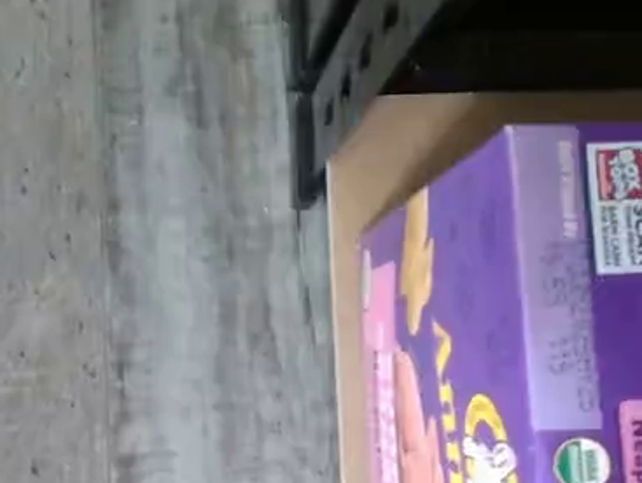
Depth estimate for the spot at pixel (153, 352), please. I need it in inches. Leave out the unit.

17.8

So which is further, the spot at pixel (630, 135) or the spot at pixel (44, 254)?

spot at pixel (44, 254)

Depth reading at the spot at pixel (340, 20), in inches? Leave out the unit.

14.9

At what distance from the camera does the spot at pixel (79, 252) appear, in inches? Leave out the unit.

17.9

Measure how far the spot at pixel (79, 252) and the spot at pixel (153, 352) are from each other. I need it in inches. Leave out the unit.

2.1

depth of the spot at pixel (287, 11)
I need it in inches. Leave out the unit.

18.9

